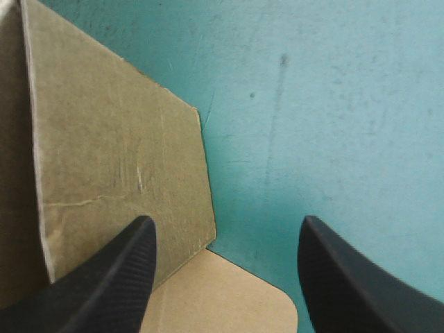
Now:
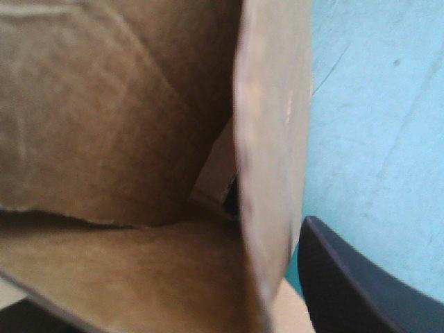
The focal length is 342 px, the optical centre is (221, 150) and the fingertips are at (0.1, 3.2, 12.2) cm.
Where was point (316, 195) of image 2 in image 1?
[226, 209]
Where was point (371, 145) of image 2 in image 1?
[253, 161]
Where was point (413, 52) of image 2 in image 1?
[261, 84]
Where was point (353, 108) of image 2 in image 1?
[233, 137]
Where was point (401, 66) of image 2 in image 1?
[256, 97]
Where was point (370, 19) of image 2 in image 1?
[223, 68]
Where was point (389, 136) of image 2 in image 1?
[264, 150]
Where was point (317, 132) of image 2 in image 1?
[212, 163]
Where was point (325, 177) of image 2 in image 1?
[228, 194]
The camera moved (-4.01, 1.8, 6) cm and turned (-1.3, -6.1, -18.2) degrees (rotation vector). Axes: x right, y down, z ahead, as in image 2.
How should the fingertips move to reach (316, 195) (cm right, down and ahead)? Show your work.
Same point in image 1: (226, 209)
Lens distortion: small
Without the rotation = (226, 209) rotated by (1.3, 6.1, 18.2) degrees = (244, 206)
Shift in x = 244 - 316 = -72 px
Pixels from centre = 244 - 221 = 23 px
Depth = (focal length · move right - pixels from centre · move ahead) / shift = (342 · (-4.01) - 23 · 6) / (-72) = (-1371.42 - 138) / (-72) = -1509.42 / (-72) = 21.0 cm
Right of the camera = (x - centre x) · depth / focal length = (316 - 221) · 21.0 / 342 = 5.8 cm
Down from the camera = (y - centre y) · depth / focal length = (195 - 150) · 21.0 / 342 = 2.8 cm
From the fingertips = (right, down, depth) - fingertips = (5.8, 2.8, 21.0) - (0.1, 3.2, 12.2) = (5.7, -0.4, 8.8) cm
If I closed now, would that point be between the fingertips? no
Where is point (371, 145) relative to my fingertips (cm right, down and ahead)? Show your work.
Same point in image 1: (253, 161)
Lens distortion: small
Without the rotation = (253, 161) rotated by (1.3, 6.1, 18.2) degrees = (286, 169)
Shift in x = 286 - 371 = -85 px
Pixels from centre = 286 - 221 = 65 px
Depth = (focal length · move right - pixels from centre · move ahead) / shift = (342 · (-4.01) - 65 · 6) / (-85) = (-1371.42 - 390) / (-85) = -1761.42 / (-85) = 20.7 cm
Right of the camera = (x - centre x) · depth / focal length = (371 - 221) · 20.7 / 342 = 9.1 cm
Down from the camera = (y - centre y) · depth / focal length = (145 - 150) · 20.7 / 342 = -0.3 cm
From the fingertips = (right, down, depth) - fingertips = (9.1, -0.3, 20.7) - (0.1, 3.2, 12.2) = (9.0, -3.5, 8.5) cm
If I closed now, would that point be between the fingertips? no
